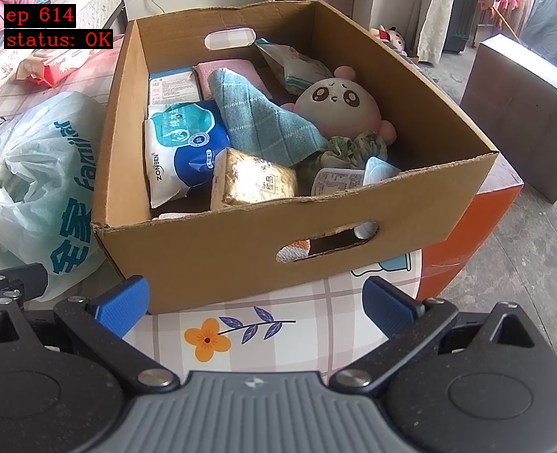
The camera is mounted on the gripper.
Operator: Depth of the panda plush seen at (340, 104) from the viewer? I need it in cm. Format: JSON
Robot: {"estimate_cm": 32.8}
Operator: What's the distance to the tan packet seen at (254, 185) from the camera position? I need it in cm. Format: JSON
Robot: {"estimate_cm": 28.1}
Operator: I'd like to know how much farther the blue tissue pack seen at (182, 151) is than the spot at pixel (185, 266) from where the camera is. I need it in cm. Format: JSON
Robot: {"estimate_cm": 9.6}
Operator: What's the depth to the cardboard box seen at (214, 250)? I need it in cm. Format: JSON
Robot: {"estimate_cm": 20.7}
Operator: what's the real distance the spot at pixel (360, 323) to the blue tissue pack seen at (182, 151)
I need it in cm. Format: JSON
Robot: {"estimate_cm": 23.1}
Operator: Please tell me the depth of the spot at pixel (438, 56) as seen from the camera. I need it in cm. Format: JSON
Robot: {"estimate_cm": 155.6}
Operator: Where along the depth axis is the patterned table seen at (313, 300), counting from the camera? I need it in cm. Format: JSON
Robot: {"estimate_cm": 28.8}
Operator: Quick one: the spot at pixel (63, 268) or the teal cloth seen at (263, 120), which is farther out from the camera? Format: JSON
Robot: {"estimate": "teal cloth seen at (263, 120)"}
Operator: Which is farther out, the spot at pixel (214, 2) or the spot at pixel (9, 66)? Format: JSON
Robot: {"estimate": "spot at pixel (214, 2)"}
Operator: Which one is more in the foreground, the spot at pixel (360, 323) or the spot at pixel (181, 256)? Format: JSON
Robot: {"estimate": "spot at pixel (181, 256)"}
